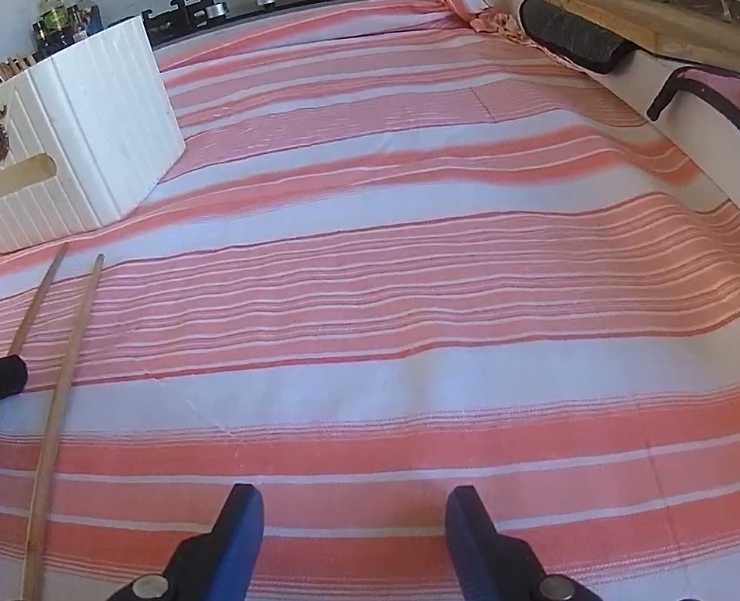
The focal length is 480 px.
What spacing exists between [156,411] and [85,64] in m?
0.224

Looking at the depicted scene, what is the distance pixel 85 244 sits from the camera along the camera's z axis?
26.9 cm

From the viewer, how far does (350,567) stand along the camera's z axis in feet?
0.361

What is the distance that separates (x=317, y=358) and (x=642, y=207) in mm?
166

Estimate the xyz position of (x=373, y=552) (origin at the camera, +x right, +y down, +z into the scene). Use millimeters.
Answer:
(1, 66, 113)

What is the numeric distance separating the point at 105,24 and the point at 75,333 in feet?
4.205

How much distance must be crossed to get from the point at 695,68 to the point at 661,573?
26.7 centimetres

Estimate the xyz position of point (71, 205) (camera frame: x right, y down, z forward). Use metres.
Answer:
(-0.196, -0.070, 0.270)

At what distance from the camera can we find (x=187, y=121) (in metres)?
0.417

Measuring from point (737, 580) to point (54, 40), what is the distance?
1.421 metres

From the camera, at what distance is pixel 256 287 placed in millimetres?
204

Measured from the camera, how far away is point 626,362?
0.144 metres

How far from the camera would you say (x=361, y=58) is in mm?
482

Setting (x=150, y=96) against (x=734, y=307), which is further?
(x=150, y=96)

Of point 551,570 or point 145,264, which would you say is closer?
point 551,570

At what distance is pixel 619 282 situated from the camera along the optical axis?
17.2 cm

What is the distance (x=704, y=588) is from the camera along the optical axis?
0.278 ft

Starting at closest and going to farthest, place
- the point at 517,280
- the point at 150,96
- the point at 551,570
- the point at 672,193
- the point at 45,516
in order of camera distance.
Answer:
the point at 551,570 < the point at 45,516 < the point at 517,280 < the point at 672,193 < the point at 150,96

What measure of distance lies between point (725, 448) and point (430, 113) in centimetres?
27.9

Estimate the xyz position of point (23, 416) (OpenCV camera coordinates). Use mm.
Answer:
(-152, 46, 165)

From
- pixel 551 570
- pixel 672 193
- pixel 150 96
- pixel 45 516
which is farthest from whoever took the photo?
pixel 150 96

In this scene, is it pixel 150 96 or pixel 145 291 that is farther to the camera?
pixel 150 96

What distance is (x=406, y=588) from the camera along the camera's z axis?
10.4cm
